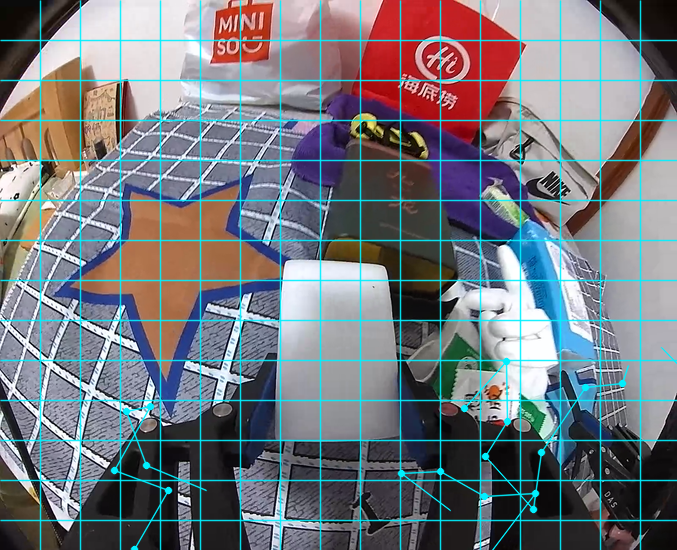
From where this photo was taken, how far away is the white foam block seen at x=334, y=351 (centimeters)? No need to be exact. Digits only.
10
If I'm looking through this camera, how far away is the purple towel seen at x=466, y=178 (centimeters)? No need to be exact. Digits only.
33
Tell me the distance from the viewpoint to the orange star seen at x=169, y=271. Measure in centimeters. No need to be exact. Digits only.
15
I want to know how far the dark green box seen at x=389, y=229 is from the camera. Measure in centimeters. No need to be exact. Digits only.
13
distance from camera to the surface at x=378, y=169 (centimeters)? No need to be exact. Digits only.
16
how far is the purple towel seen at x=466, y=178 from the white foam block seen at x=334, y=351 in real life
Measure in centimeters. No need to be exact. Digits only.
37
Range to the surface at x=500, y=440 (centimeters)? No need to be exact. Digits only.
6
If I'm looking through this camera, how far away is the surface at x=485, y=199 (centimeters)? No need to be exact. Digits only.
31
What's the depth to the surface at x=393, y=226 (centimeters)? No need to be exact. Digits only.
14
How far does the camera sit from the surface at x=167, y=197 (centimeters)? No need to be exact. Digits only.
18
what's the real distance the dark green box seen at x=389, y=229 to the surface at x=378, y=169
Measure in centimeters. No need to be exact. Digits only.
6
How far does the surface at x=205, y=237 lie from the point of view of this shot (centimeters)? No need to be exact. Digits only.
17
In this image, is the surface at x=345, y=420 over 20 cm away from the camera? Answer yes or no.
no
